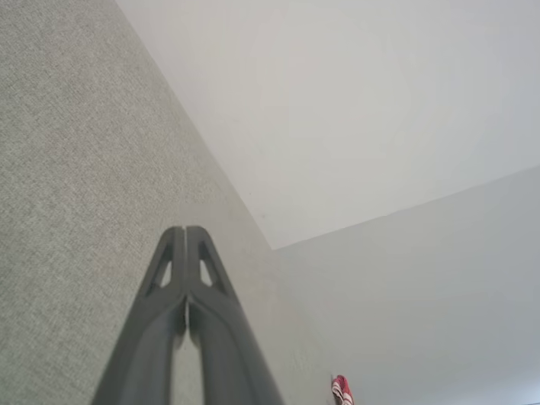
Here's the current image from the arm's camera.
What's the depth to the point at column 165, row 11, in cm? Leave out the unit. 54.2
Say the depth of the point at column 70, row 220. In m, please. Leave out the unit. 0.185
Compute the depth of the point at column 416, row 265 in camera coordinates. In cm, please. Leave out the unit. 92.2
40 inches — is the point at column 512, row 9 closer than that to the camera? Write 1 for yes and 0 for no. 1
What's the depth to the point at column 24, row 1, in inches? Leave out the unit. 8.0
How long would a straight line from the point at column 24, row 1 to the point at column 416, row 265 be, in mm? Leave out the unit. 900
